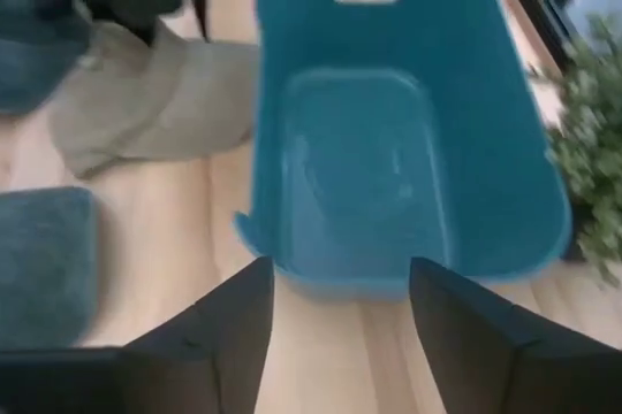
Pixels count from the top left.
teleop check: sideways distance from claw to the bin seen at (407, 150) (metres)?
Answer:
It comes to 0.079 metres to the right.
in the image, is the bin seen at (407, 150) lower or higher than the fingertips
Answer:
In the image, the bin seen at (407, 150) appears higher than the fingertips.
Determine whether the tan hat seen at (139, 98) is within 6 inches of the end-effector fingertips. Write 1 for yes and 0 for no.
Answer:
0
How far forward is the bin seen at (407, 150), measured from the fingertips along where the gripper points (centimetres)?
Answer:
Approx. 25.6 centimetres.
